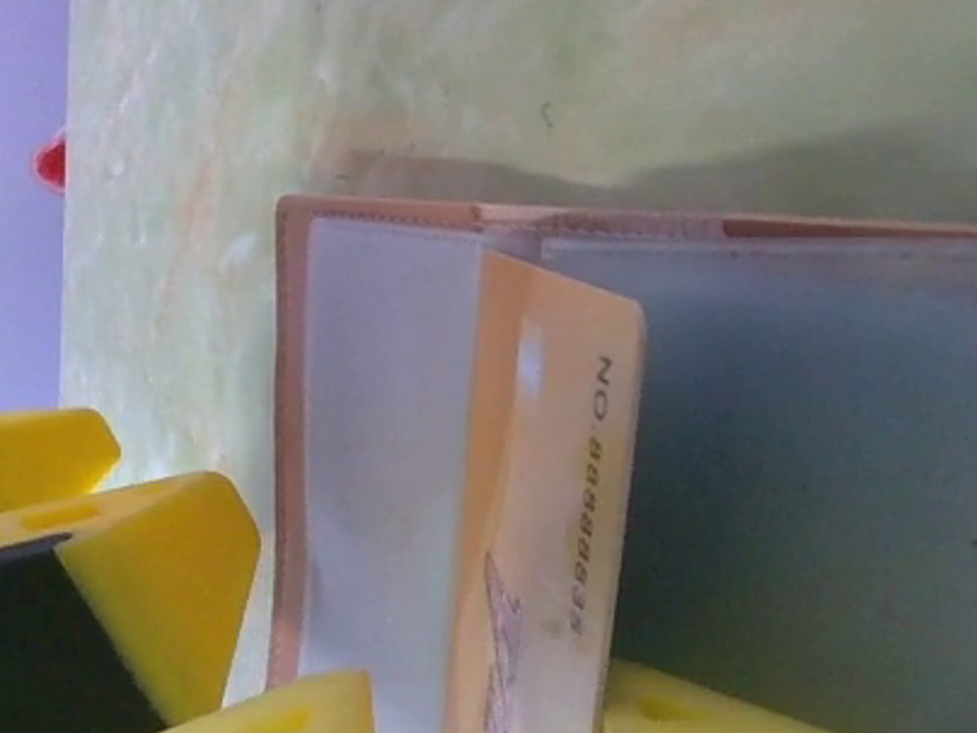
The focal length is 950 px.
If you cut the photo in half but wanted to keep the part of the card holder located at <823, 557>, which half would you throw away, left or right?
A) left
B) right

A)

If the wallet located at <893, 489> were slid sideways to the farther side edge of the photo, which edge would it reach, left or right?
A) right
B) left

B)

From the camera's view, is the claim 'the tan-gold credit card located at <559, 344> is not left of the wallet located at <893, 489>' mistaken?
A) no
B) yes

B)

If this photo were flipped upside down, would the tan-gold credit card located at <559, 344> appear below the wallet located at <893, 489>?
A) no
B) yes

B)

